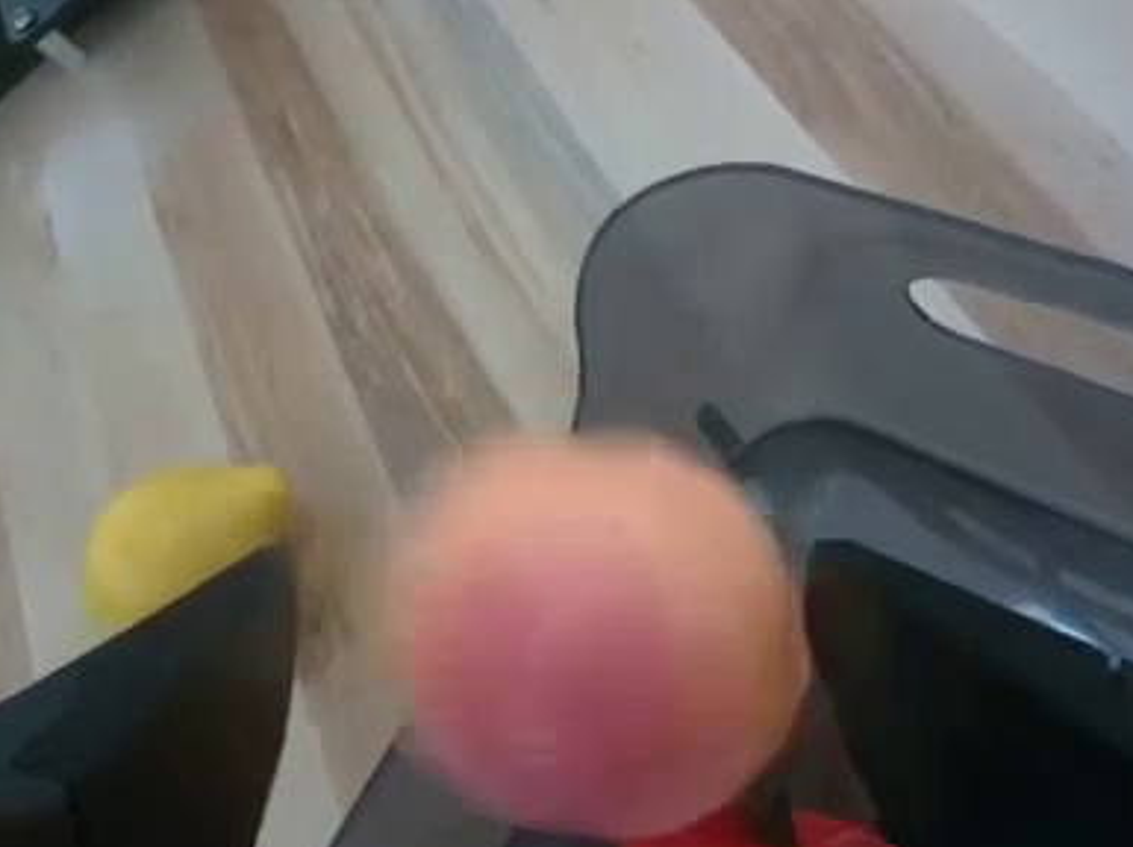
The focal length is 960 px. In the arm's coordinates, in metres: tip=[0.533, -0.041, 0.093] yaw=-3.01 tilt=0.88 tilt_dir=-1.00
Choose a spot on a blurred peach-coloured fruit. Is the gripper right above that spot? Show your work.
Blurred peach-coloured fruit: pixel (595, 627)
Spot straight below the gripper: (744, 683)
Gap right in the image ≈ 0.013 m (as if seen from straight overhead; perspective puts the point's pixel left of the landing spot)
Gap up in the image ≈ -0.011 m (as if seen from straight overhead; perspective puts the point's pixel above the landing spot)
Image right, in the arm's axes = (cos(yaw), sin(yaw)) = (cos(-3.01), sin(-3.01)) = (-0.991, -0.131)
Image up, in the arm's axes = (-sin(yaw), cos(yaw)) = (0.131, -0.991)
Move = gap right · image right + gap up · image up = 0.013 · (-0.991, -0.131) + (-0.011) · (0.131, -0.991) = (-0.014, 0.009) m
Target = tip + move = (0.533, -0.041) + (-0.014, 0.009) = (0.519, -0.032) m
Length of the move = √((-0.014)² + 0.009²) = 0.017 m
Lined up (within 0.02 m)? 0.017 < 0.02, so yes
